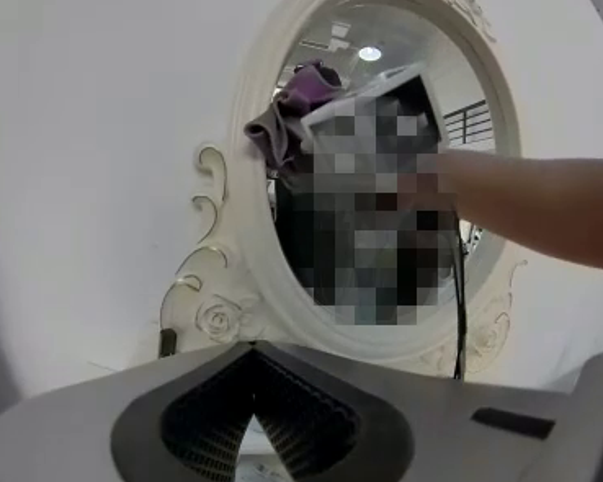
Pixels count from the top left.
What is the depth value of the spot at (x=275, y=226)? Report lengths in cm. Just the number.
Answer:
31.7
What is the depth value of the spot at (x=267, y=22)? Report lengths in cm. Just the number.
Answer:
25.8
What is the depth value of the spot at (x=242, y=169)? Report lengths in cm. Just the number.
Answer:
28.8
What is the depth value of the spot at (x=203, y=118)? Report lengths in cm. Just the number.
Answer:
27.0
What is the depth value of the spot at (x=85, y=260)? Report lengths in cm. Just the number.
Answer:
27.5
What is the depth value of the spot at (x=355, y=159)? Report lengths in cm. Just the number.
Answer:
17.4
